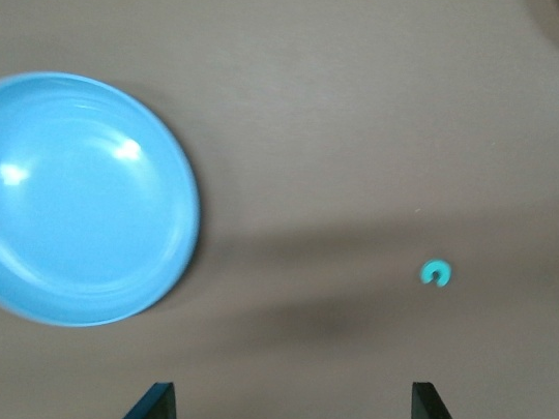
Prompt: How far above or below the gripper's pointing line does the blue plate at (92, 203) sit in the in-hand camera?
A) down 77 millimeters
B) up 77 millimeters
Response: B

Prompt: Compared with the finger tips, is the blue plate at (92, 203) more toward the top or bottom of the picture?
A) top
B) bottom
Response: A

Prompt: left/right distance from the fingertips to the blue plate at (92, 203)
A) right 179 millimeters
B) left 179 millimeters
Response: B

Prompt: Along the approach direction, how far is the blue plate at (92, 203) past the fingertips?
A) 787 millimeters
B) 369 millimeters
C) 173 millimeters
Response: C

